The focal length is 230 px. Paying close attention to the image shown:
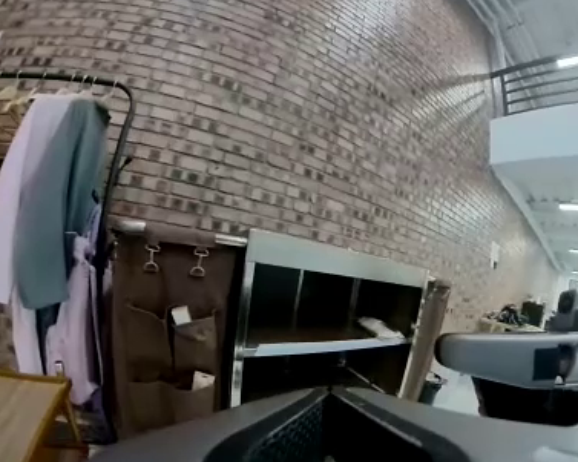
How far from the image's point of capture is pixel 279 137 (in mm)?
1156

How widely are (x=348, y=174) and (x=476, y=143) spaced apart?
6.175ft

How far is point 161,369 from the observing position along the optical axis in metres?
0.47

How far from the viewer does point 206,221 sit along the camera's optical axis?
1015mm

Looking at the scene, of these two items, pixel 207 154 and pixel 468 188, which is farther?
pixel 468 188

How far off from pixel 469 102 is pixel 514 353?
3045mm

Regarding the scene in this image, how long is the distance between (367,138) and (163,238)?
130.4 centimetres

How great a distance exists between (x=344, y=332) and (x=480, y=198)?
2.32 metres

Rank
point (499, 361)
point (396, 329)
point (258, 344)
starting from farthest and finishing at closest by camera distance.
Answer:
point (396, 329) → point (258, 344) → point (499, 361)

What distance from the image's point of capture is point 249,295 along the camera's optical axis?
1.801 ft

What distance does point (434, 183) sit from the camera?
5.433 ft

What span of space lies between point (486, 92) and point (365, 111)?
2.47 meters

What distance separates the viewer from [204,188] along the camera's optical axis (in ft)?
3.34

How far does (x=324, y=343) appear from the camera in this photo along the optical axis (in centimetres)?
67.0

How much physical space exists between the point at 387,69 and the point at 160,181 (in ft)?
5.36

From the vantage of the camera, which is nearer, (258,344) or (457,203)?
(258,344)

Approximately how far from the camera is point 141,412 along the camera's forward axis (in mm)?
441

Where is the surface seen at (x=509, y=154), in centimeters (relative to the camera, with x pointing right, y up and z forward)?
(243.4, 101.7, 195.2)

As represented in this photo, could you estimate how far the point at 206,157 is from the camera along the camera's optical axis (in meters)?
1.02

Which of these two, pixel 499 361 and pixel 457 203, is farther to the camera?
pixel 457 203

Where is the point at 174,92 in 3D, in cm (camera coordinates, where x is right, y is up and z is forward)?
(-51.9, 62.9, 96.6)

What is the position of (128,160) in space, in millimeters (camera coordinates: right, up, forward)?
(-534, 250, 716)

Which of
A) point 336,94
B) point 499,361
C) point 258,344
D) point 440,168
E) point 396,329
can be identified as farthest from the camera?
point 440,168
